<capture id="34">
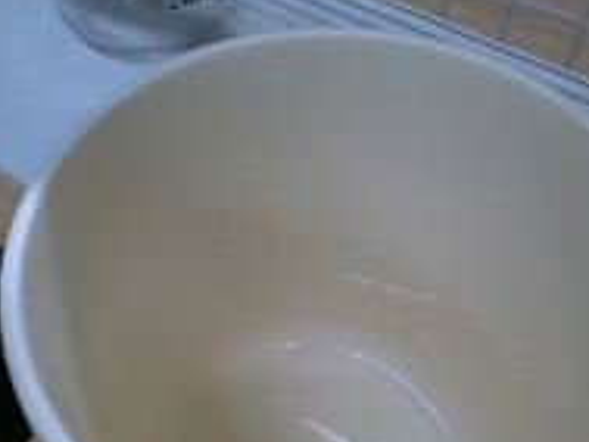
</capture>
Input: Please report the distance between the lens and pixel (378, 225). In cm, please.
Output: 13
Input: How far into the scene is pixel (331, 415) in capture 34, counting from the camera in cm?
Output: 14
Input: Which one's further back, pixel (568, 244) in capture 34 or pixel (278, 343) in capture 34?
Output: pixel (278, 343) in capture 34
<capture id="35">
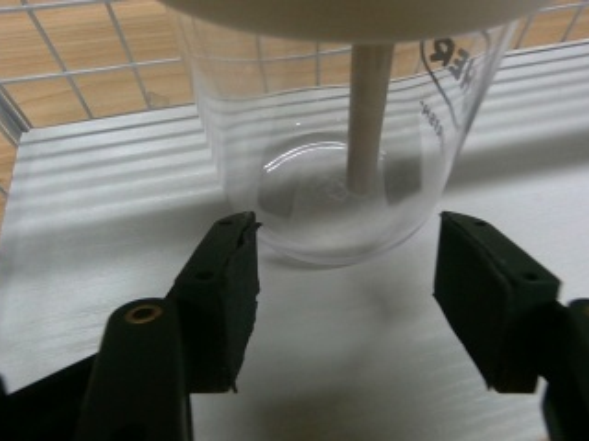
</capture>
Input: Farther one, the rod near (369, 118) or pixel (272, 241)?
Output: pixel (272, 241)
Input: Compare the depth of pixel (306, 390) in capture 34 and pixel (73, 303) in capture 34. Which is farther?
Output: pixel (306, 390) in capture 34
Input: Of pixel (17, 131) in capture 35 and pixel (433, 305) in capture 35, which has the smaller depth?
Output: pixel (433, 305) in capture 35
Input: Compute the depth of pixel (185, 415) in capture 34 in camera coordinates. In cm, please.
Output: 14
